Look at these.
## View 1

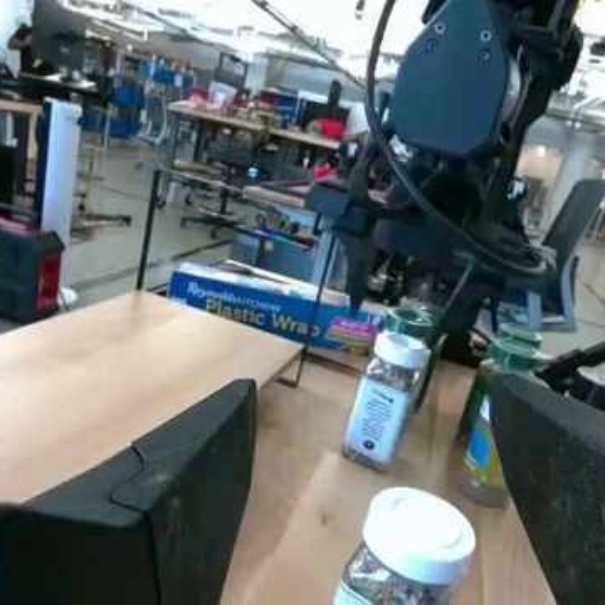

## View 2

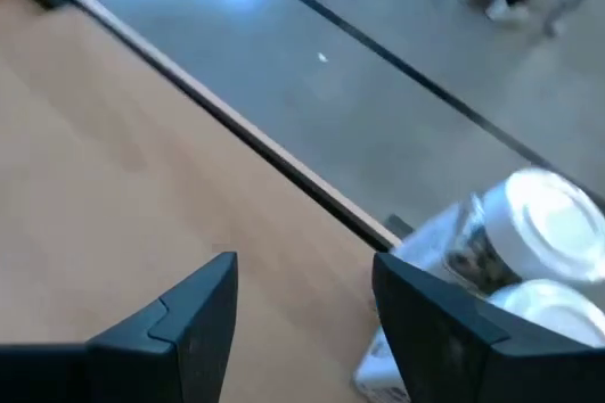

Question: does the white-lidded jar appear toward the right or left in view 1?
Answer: right

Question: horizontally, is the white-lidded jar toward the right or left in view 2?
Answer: right

